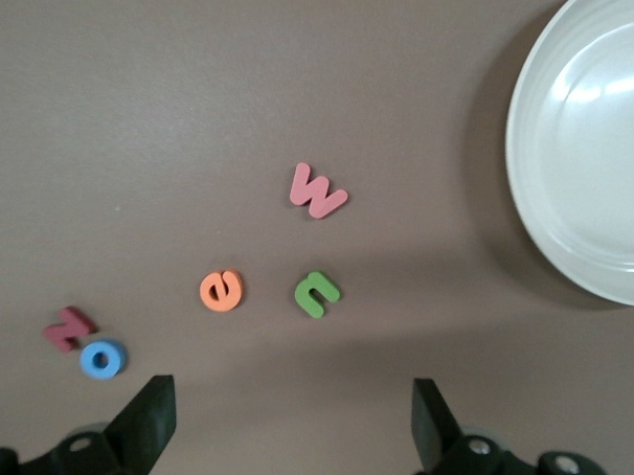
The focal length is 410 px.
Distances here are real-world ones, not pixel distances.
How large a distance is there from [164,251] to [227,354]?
78mm

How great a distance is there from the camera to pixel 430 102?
0.801ft

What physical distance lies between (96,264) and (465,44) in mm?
265

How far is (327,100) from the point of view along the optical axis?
0.245m

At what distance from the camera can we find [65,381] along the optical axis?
0.878ft

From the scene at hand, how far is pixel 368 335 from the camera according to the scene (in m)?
0.263

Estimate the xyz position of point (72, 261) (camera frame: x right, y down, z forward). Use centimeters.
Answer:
(-15.5, 1.5, 25.8)

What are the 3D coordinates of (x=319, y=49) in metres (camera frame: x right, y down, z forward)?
(0.002, -0.112, 0.242)

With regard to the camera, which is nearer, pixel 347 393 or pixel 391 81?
pixel 391 81

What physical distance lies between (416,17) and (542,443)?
0.950 feet

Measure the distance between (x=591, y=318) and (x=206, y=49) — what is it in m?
0.297

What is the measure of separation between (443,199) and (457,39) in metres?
0.096

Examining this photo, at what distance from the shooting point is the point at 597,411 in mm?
268

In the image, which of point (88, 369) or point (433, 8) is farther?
point (88, 369)

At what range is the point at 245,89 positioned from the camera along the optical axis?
245 millimetres

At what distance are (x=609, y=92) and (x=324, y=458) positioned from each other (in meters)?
0.294

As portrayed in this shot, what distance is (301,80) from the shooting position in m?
0.244

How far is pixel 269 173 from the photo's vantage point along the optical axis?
9.87 inches

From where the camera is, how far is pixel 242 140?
249mm

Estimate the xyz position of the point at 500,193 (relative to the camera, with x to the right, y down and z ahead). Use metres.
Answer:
(0.115, -0.028, 0.250)
